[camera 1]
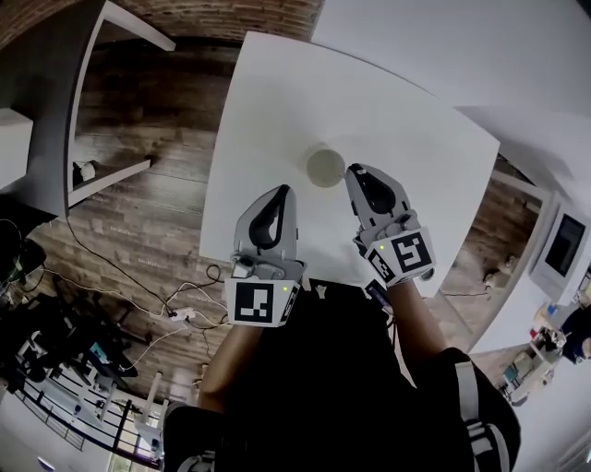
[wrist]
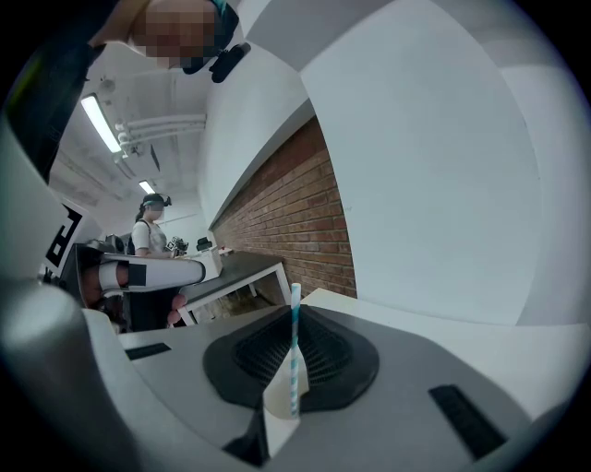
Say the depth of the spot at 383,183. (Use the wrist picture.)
Around 9.4 in.
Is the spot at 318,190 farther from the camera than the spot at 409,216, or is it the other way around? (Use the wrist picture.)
The spot at 318,190.
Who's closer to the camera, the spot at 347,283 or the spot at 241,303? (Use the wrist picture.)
The spot at 347,283.
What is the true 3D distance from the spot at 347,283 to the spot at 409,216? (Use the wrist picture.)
Around 19.1 in.
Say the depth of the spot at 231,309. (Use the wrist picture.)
Around 70.3 in.
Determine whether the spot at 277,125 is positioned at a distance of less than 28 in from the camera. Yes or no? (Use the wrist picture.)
Yes.
